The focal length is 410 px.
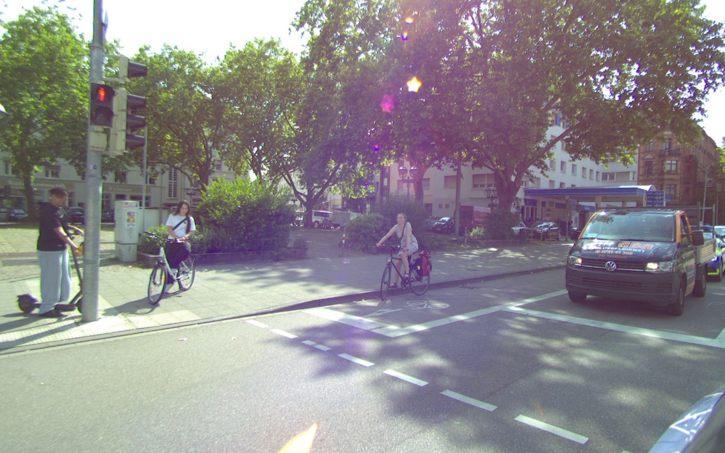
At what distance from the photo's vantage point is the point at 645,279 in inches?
288

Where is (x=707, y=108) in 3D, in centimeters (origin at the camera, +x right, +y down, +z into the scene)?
(1806, -596, 2203)

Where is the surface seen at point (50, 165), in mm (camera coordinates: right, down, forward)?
(-38949, -7343, 50569)

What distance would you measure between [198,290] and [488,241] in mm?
16925

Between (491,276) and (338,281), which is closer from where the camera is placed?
(338,281)

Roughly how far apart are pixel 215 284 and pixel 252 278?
3.33 feet

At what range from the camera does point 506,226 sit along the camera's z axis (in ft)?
79.0

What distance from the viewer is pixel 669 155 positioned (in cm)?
6203

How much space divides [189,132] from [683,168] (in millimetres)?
68001

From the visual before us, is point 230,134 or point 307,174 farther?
point 230,134

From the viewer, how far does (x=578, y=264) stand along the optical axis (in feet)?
27.2

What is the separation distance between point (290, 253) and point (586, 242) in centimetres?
819

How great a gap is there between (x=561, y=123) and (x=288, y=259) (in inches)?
2067

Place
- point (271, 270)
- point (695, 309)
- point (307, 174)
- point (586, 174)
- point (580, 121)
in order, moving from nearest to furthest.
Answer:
point (695, 309) → point (271, 270) → point (580, 121) → point (307, 174) → point (586, 174)

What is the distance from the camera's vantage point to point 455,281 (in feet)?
34.7

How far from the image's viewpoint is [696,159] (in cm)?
6670

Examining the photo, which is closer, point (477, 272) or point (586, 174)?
point (477, 272)

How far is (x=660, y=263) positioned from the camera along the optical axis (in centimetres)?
741

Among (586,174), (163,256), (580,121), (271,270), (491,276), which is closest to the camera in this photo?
(163,256)

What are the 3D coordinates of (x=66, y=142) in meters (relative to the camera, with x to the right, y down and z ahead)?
(-20.76, -5.67, 28.35)

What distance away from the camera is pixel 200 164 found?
4617cm

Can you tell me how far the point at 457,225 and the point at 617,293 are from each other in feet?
81.5

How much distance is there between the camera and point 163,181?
2359 inches
